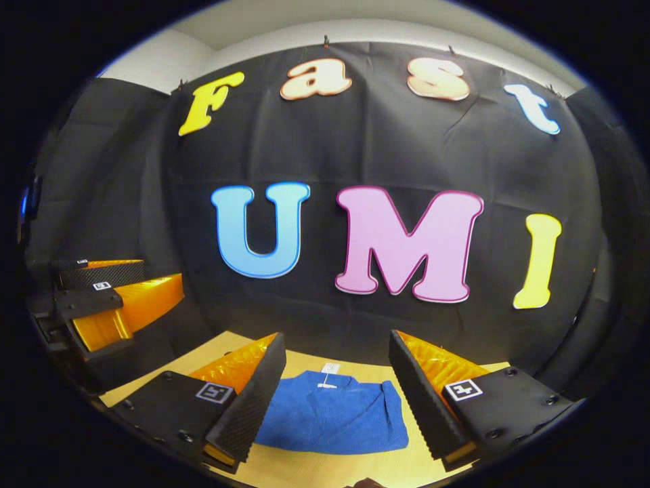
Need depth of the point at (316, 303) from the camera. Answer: Estimated at 60.9 cm.
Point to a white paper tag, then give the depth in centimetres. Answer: (330, 369), 59.1 cm
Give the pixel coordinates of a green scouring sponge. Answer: The camera can't see the green scouring sponge from here.
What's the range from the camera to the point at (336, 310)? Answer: Roughly 59.4 cm.
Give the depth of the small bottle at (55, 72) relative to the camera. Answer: I can't see the small bottle here.
